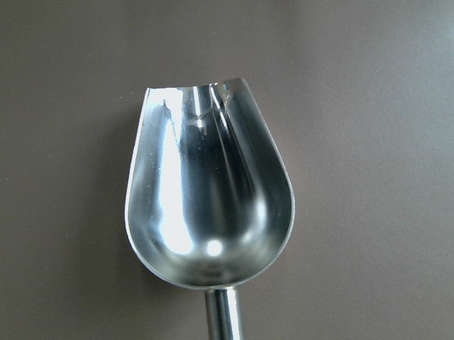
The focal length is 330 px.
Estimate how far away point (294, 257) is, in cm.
22.2
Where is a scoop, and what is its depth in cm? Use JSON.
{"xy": [210, 209], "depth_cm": 21.2}
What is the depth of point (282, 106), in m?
0.247
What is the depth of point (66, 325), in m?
0.213
